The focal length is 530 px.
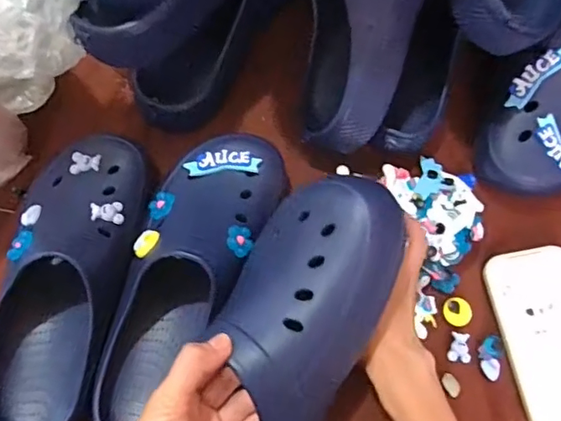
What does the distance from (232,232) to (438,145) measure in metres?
0.25

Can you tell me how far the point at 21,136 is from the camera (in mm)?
512

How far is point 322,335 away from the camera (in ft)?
1.14

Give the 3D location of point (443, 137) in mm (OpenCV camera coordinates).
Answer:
(167, -75, 538)

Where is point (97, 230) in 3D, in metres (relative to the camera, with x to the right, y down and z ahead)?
(-0.146, 0.016, 0.419)

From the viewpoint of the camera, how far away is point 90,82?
53.1 centimetres

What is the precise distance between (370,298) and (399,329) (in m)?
0.07

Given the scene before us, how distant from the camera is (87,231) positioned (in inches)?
16.31

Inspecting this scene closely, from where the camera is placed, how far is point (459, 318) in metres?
0.47

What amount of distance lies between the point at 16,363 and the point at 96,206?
0.462ft

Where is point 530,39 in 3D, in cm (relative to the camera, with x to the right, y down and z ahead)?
(19.2, -13.1, 40.3)

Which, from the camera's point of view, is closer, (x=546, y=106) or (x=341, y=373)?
(x=341, y=373)

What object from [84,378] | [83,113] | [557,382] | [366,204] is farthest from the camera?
[83,113]

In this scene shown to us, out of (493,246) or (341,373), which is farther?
(493,246)

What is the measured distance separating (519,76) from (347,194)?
0.23 meters

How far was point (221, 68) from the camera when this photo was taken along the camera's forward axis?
50.6 centimetres

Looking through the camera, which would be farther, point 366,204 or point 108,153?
point 108,153

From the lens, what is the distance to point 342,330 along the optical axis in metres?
0.35

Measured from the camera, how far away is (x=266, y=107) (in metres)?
0.54

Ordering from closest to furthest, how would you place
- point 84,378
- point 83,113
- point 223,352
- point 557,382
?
point 223,352 < point 84,378 < point 557,382 < point 83,113

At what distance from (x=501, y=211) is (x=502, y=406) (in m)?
0.18

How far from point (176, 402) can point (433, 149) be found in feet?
1.20

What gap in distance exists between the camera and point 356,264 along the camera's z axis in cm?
34.6
